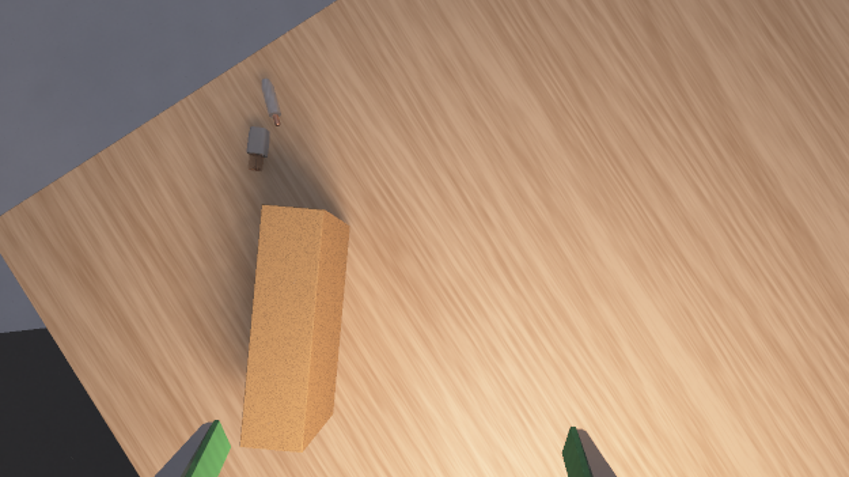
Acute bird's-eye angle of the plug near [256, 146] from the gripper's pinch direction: 84 deg
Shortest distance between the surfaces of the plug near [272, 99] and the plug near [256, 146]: 0.3 in
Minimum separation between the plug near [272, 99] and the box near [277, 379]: 3.8 in
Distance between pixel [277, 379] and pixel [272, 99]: 10.7 in
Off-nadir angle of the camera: 6 deg
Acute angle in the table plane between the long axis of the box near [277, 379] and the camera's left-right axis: 85 deg
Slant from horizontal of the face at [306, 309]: 1 deg
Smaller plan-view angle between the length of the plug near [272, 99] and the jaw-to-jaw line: 74 deg
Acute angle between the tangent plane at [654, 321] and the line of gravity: 90 deg
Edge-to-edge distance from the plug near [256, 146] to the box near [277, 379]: 2.5 in
